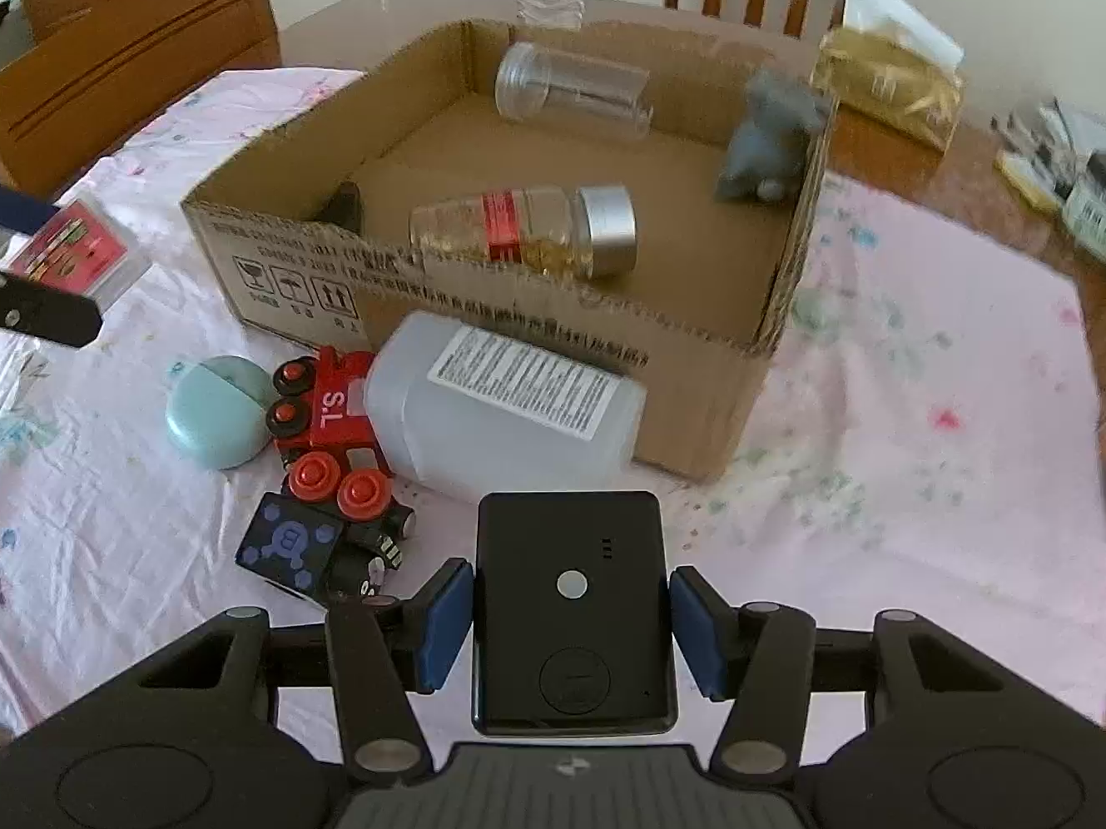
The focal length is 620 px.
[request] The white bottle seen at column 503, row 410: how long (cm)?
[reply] Approx. 8.5cm
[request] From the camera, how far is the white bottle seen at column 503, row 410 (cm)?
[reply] Approx. 18.0cm
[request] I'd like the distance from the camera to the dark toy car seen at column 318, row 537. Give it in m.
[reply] Approx. 0.192m
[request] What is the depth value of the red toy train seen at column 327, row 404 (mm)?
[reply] Approx. 221mm
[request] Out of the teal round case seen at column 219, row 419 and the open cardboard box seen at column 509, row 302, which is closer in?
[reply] The open cardboard box
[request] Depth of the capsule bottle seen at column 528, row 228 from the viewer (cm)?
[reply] Approx. 23.7cm
